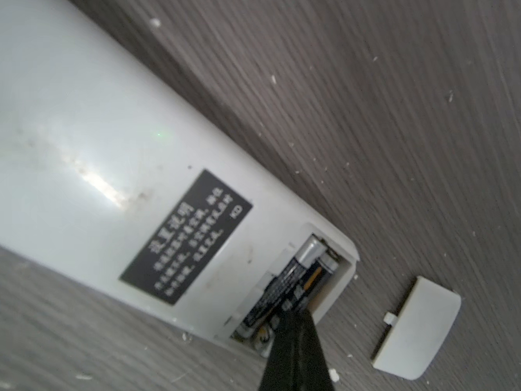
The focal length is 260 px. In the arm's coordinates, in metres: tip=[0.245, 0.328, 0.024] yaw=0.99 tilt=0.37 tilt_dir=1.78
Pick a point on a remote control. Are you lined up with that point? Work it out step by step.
Remote control: pixel (58, 130)
Spot straight below the gripper: (284, 296)
Offset right in the image ≈ -0.058 m
Offset up in the image ≈ 0.066 m
Image right, in the arm's axes = (cos(yaw), sin(yaw)) = (cos(0.99), sin(0.99)) = (0.549, 0.836)
Image up, in the arm's axes = (-sin(yaw), cos(yaw)) = (-0.836, 0.549)
Move = offset right × image right + offset up × image up = -0.058 × (0.549, 0.836) + 0.066 × (-0.836, 0.549) = (-0.087, -0.012) m
Target = tip + move = (0.245, 0.328) + (-0.087, -0.012) = (0.158, 0.316) m
Length of the move = √((-0.087)² + (-0.012)²) = 0.088 m
Lined up (within 0.02 m)? 0.088 ≥ 0.02, so no
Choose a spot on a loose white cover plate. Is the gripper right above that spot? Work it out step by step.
Loose white cover plate: pixel (417, 330)
Spot straight below the gripper: (284, 296)
Offset right in the image ≈ 0.068 m
Offset up in the image ≈ -0.031 m
Image right, in the arm's axes = (cos(yaw), sin(yaw)) = (cos(0.99), sin(0.99)) = (0.549, 0.836)
Image up, in the arm's axes = (-sin(yaw), cos(yaw)) = (-0.836, 0.549)
Move = offset right × image right + offset up × image up = 0.068 × (0.549, 0.836) + (-0.031) × (-0.836, 0.549) = (0.063, 0.040) m
Target = tip + move = (0.245, 0.328) + (0.063, 0.040) = (0.308, 0.368) m
Length of the move = √(0.063² + 0.040²) = 0.075 m
Lined up (within 0.02 m)? 0.075 ≥ 0.02, so no
